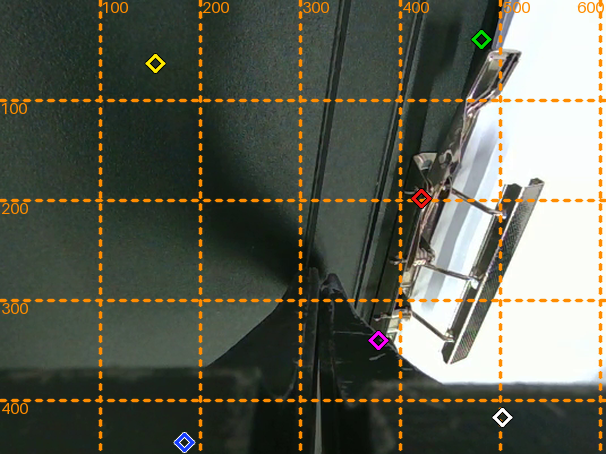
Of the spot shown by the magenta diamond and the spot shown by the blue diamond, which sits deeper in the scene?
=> Looks like the spot shown by the magenta diamond.
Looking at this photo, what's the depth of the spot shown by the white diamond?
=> 3.1 cm or so.
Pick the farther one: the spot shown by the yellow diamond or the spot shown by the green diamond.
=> That would be the spot shown by the green diamond.
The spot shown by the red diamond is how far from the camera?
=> Depth: 14.3 cm.
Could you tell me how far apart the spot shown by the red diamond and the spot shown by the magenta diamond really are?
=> Around 6.2 cm, point to point.
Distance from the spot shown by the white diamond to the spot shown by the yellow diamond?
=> It comes to 9.1 cm.
